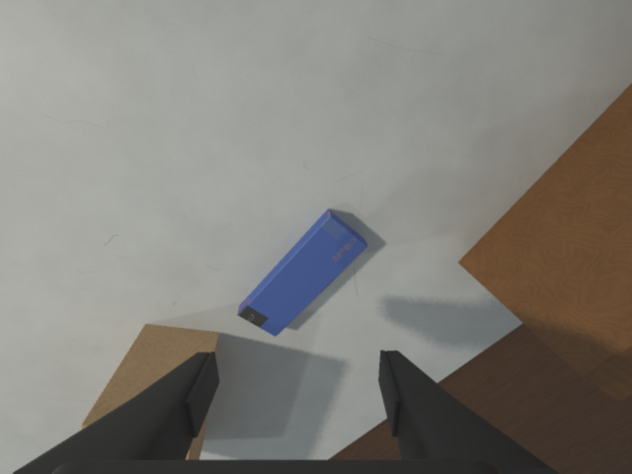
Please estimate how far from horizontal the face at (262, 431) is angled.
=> Approximately 0 degrees
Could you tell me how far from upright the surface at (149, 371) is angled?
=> Approximately 0 degrees
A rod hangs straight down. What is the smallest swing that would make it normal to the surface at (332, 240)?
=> Approximately 0 degrees
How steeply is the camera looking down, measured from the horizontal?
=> Approximately 64 degrees
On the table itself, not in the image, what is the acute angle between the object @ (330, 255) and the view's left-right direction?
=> Approximately 49 degrees
